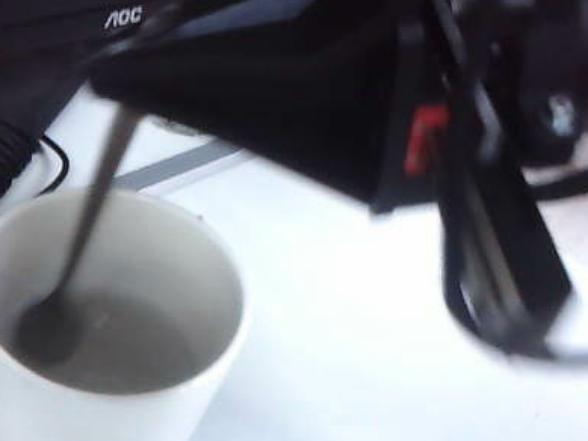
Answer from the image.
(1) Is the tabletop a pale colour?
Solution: Yes, it's white.
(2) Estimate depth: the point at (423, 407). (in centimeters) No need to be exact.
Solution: 36
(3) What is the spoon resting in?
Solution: The spoon is resting in the white cup.
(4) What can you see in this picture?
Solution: There is a white cup, a spoon, a black gripper with a red mark, a black cable and part of a black AOC-branded device on a white surface.
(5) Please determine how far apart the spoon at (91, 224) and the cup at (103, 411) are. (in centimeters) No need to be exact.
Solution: 7
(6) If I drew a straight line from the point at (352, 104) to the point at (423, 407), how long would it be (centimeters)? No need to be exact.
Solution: 24
